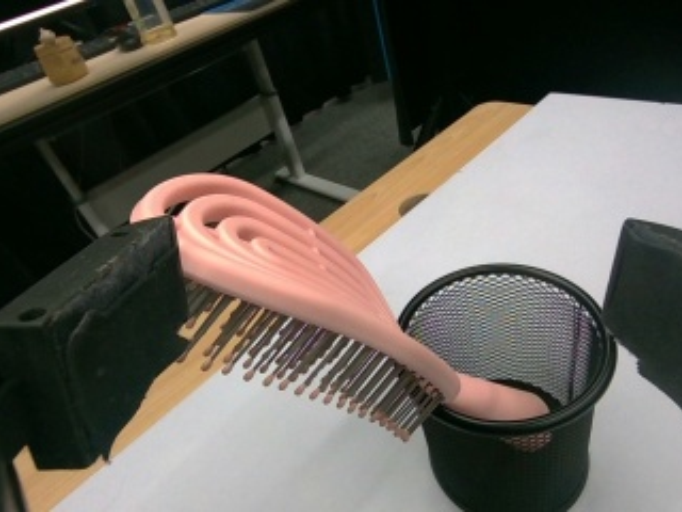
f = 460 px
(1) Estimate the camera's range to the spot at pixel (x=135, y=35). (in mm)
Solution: 1181 millimeters
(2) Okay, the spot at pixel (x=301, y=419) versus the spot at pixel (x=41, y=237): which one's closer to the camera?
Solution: The spot at pixel (x=301, y=419)
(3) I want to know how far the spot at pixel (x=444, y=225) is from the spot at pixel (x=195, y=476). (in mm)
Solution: 282 millimeters
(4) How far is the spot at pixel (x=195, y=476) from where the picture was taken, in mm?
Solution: 294 millimeters
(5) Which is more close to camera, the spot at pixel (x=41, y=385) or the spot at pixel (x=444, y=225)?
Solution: The spot at pixel (x=41, y=385)
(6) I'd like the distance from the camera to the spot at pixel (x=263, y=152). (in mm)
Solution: 2289 millimeters
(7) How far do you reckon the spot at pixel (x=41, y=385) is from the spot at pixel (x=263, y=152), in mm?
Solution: 2311 millimeters
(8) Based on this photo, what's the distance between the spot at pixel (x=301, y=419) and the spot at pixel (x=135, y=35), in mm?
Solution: 1202 millimeters
